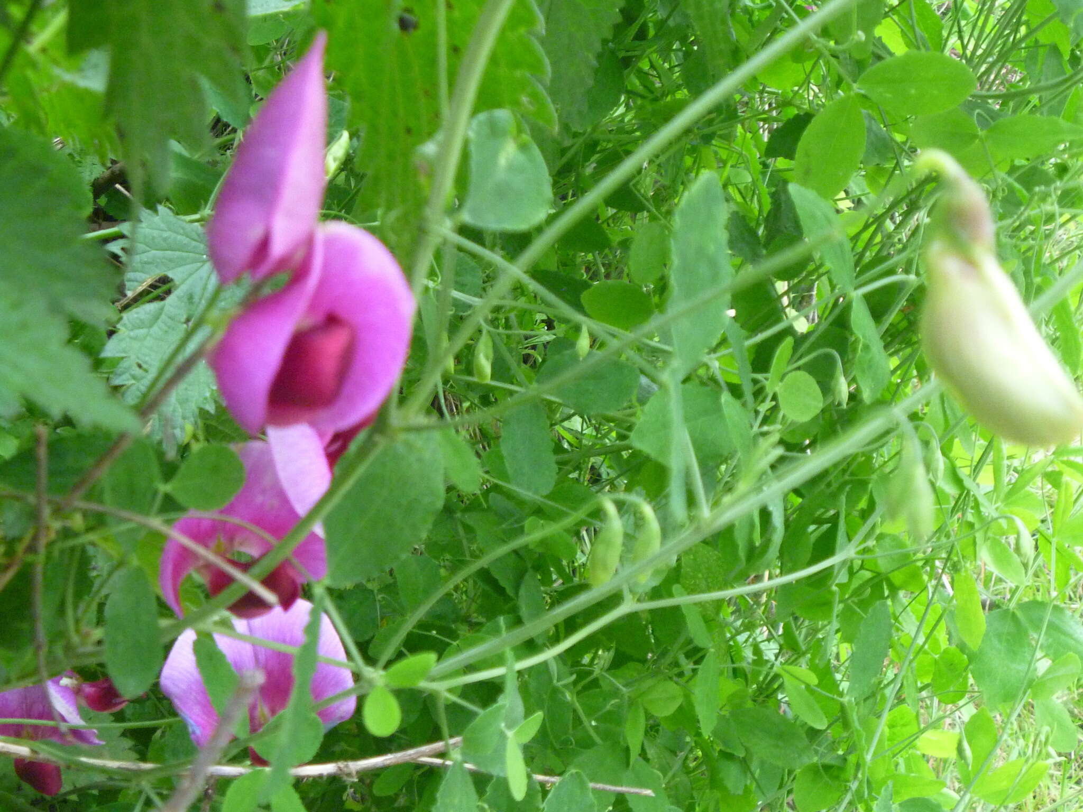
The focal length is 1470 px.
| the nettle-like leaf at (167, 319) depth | 24.8 cm. |
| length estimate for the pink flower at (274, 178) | 2.2 cm. |
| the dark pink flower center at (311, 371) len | 1.1 cm. |
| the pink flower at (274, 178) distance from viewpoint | 12.2 cm. |
